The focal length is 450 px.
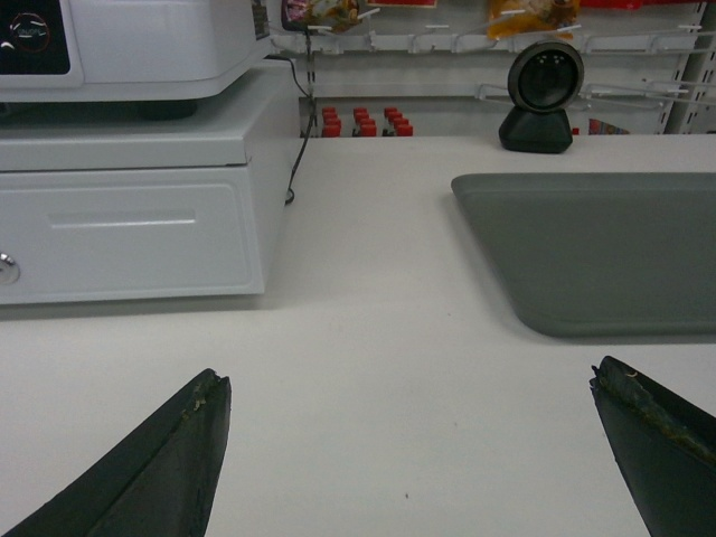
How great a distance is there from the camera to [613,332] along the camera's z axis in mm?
263

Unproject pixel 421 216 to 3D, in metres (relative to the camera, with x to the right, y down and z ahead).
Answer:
(0.052, -0.057, 0.427)

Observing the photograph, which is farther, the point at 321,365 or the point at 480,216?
the point at 480,216

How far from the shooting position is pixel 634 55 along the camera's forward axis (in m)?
1.077

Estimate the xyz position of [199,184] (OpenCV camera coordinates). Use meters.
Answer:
(-0.089, -0.050, 0.240)

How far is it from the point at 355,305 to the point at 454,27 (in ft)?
3.133

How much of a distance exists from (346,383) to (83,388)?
0.443 feet

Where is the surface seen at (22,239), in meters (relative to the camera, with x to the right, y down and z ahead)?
(-0.187, -0.020, 0.245)

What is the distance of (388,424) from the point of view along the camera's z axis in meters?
0.211

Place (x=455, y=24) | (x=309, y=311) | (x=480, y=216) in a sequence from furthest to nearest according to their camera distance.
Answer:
(x=455, y=24), (x=480, y=216), (x=309, y=311)

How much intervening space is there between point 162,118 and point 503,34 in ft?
3.226

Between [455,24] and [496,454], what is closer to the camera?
[496,454]

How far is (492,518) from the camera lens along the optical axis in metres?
0.171

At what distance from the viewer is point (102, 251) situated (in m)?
0.254

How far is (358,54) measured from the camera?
3.423 feet

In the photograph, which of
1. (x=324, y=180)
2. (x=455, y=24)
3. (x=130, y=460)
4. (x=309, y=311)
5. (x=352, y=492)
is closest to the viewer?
(x=130, y=460)

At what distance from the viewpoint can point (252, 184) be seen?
24.9cm

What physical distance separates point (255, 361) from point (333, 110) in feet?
3.022

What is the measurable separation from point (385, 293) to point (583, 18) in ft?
3.430

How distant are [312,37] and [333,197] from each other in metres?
0.702

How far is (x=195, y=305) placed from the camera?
0.292 metres

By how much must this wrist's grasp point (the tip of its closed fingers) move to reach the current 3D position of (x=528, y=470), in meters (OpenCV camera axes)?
(0.060, 0.059, 0.089)

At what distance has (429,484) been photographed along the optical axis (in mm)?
183

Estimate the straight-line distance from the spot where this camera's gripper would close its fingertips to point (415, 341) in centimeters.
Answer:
16.6

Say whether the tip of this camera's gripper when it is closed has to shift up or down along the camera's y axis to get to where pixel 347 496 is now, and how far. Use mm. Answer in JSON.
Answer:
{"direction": "down", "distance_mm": 65}

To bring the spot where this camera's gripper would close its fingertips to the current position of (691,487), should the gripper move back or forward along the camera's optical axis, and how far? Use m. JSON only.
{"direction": "back", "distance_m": 0.026}

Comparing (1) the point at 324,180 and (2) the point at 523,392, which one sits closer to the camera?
(2) the point at 523,392
